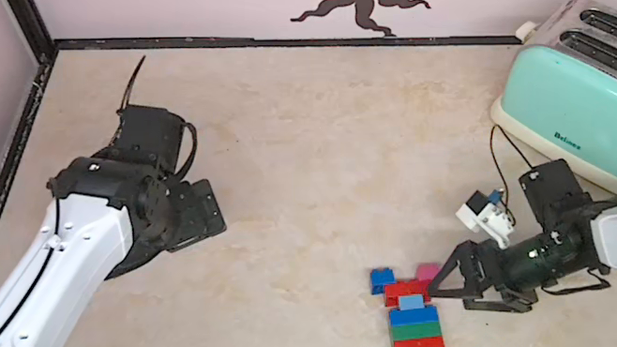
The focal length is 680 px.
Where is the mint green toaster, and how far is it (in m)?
(615, 98), 0.922 m
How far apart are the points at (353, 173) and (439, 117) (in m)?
0.179
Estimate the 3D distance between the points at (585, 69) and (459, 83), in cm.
27.2
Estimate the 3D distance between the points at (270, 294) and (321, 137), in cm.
27.7
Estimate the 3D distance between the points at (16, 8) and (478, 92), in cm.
80.3
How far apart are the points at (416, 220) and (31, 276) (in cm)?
62.1
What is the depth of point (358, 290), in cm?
93.3
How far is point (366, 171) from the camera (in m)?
1.065
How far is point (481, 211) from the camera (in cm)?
88.4
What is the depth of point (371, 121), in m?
1.127
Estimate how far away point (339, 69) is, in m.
1.207
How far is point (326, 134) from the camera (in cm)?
111.3
